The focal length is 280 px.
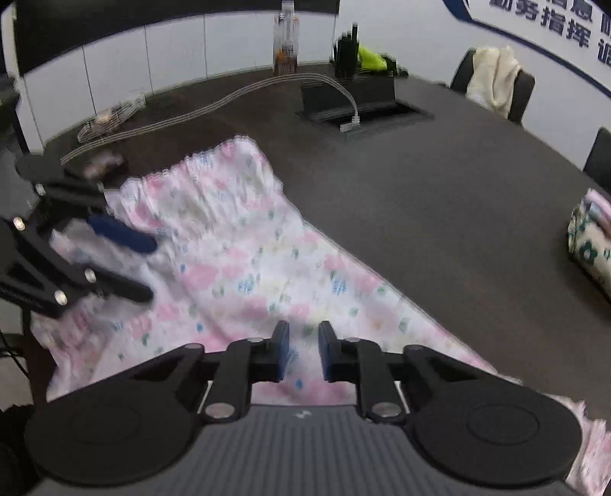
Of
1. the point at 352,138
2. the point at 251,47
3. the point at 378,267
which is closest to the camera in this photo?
the point at 378,267

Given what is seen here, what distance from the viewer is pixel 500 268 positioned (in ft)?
0.79

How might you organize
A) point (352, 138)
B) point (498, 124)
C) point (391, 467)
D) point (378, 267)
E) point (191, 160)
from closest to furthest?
point (391, 467)
point (378, 267)
point (191, 160)
point (352, 138)
point (498, 124)

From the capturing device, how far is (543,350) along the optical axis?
18.0 cm

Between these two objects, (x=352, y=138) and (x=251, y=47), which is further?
(x=251, y=47)

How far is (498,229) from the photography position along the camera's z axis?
0.922 ft

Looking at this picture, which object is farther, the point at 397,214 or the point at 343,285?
the point at 397,214

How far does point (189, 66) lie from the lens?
138.0 cm

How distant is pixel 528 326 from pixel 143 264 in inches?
13.28

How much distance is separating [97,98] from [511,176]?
1.96 m

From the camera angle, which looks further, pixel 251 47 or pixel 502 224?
pixel 251 47

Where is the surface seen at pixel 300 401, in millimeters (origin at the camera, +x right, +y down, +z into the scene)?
(-3, 73, 136)

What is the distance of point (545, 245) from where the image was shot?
0.28m

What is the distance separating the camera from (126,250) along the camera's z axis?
0.20 meters

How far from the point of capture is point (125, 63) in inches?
43.63

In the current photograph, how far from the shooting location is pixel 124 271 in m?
0.19

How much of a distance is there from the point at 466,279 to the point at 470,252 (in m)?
0.04

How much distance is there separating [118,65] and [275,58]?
1290 millimetres

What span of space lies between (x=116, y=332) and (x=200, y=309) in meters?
0.07

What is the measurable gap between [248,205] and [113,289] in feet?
0.45

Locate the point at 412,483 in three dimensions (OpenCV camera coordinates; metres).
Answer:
(0.017, 0.036, 0.033)

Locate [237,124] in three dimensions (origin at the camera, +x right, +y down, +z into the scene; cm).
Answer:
(-10.7, -21.3, 39.8)

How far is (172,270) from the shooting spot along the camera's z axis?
7.73 inches
